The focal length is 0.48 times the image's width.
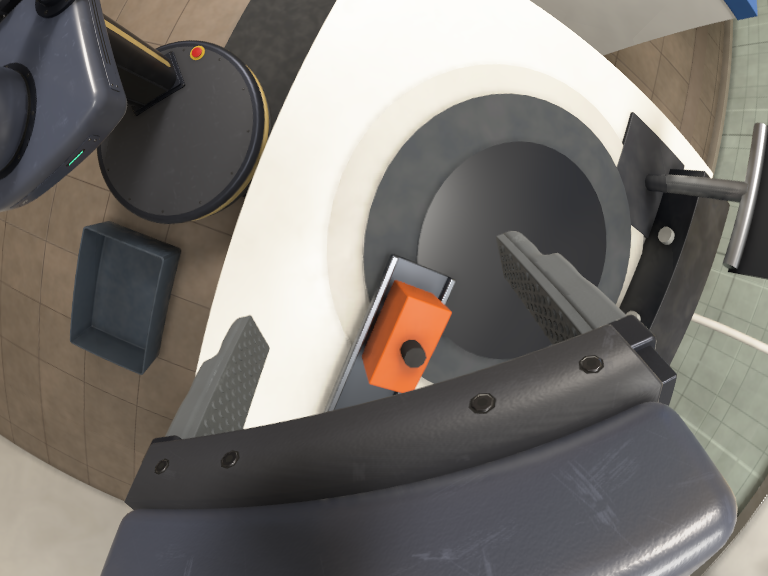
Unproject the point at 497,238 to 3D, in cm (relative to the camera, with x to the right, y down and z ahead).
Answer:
(4.6, -2.0, 14.3)

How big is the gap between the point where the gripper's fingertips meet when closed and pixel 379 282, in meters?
0.245

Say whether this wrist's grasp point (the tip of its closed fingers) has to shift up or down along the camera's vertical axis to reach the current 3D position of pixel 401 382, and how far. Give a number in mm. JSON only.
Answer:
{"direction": "down", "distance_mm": 94}

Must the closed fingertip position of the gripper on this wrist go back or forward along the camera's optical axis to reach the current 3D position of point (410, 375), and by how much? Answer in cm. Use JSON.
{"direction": "forward", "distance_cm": 21.3}

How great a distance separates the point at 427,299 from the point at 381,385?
99 millimetres

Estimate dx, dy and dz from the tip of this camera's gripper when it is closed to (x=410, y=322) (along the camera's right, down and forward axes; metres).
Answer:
(0.029, 0.030, 0.197)

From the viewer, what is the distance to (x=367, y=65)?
35.6 cm

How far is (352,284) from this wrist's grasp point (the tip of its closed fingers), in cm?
26.2

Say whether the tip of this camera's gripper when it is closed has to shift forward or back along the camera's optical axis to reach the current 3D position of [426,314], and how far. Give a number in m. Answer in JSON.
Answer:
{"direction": "forward", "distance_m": 0.198}

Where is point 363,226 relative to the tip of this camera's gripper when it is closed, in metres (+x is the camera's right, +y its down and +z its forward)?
(-0.019, -0.071, 0.244)

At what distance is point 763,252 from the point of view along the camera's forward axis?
9.69 inches

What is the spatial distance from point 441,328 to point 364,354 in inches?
4.02

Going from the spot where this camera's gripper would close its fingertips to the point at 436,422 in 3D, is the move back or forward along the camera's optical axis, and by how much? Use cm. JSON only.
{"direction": "back", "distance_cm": 9.7}

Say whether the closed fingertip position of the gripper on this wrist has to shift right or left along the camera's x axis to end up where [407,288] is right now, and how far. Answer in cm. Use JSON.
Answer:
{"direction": "right", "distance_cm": 2.8}

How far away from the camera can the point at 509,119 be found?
38.6 cm

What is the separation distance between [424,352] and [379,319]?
8.2 cm

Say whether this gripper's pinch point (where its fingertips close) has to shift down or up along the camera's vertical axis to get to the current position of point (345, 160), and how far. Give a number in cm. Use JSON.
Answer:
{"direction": "up", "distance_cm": 14.2}

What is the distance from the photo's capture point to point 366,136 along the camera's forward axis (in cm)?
37.4

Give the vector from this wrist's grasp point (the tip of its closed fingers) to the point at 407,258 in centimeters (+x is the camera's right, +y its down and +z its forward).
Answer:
(3.0, -3.6, 25.5)

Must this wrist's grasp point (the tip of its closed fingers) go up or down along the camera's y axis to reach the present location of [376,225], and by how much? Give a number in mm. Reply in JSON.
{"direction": "up", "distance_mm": 71}
